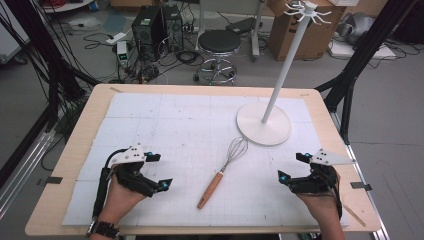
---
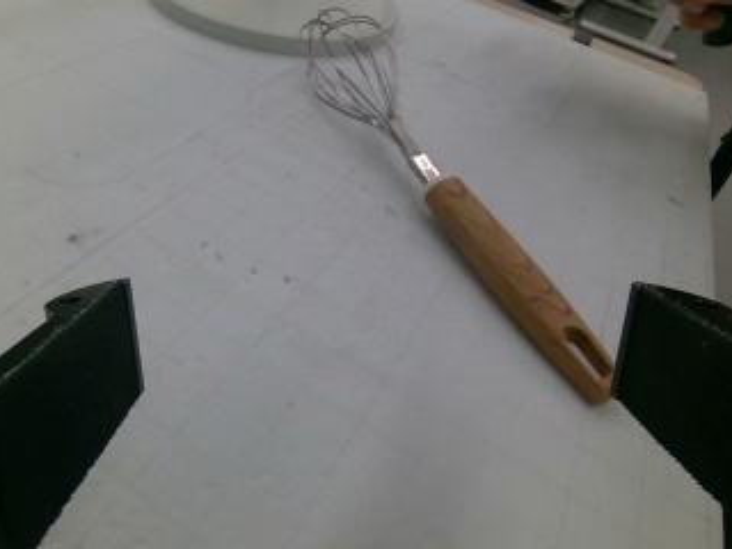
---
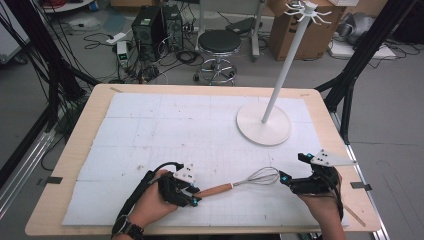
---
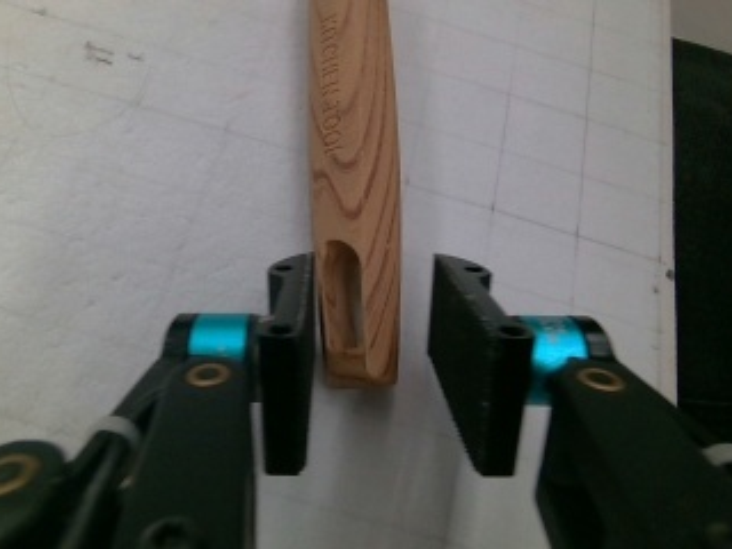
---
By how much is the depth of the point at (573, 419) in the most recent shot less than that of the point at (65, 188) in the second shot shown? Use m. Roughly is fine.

0.15 meters

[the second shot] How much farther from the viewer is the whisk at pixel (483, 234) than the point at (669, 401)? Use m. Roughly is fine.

0.15 meters

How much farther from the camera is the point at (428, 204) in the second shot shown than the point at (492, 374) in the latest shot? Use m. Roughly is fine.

0.18 meters

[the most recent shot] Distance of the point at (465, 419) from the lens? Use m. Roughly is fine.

0.08 meters

